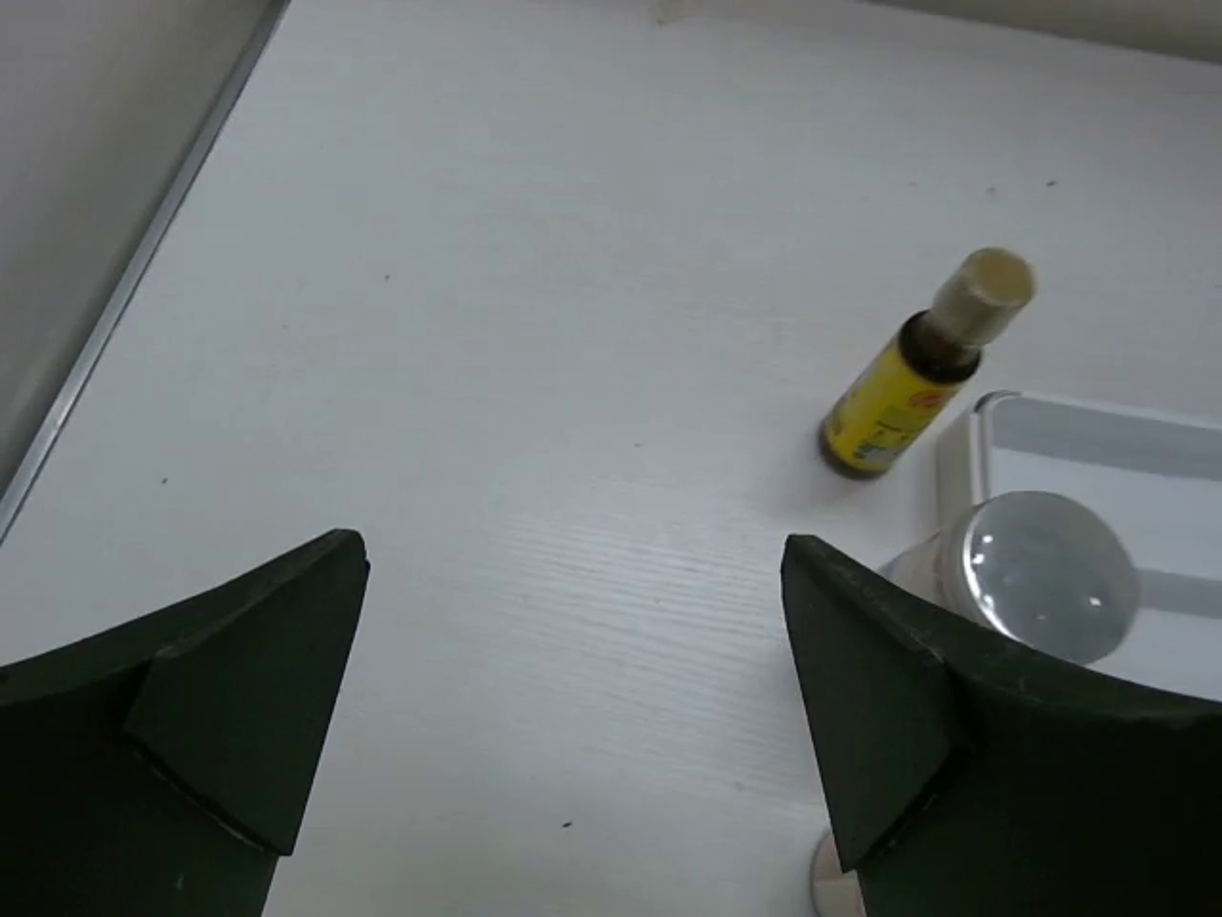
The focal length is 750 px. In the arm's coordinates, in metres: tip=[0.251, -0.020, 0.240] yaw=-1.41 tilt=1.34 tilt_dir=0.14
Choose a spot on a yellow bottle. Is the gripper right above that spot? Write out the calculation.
Yellow bottle: at (927, 363)
Spot straight below the gripper: (543, 708)
Gap right in the picture ~ 0.152 m
Gap up in the picture ~ 0.123 m
Picture right, in the arm's axes = (cos(yaw), sin(yaw)) = (cos(-1.41), sin(-1.41)) = (0.160, -0.987)
Picture up, in the arm's axes = (-sin(yaw), cos(yaw)) = (0.987, 0.160)
Move = gap right * picture right + gap up * picture up = 0.152 * (0.160, -0.987) + 0.123 * (0.987, 0.160) = (0.146, -0.130) m
Goal = tip + move = (0.251, -0.020) + (0.146, -0.130) = (0.397, -0.150) m
Length of the move = sqrt(0.146**2 + (-0.130)**2) = 0.195 m
Lined up (within 0.02 m)? 0.195 >= 0.02, so no
